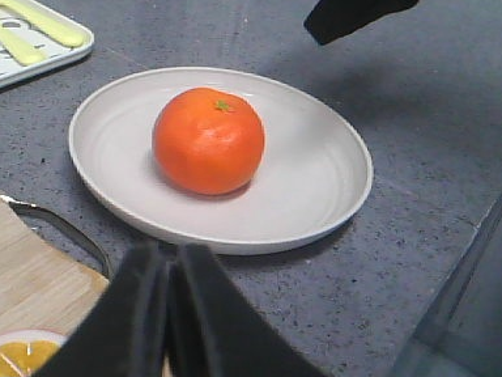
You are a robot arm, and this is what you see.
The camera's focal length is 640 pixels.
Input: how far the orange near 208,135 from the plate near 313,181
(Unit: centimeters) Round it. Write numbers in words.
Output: Nine centimetres
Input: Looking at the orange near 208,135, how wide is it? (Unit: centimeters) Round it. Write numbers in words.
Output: Seven centimetres
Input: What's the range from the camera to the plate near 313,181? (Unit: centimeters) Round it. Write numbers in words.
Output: Forty-three centimetres
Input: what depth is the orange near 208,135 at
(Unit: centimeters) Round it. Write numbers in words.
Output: Thirty-nine centimetres
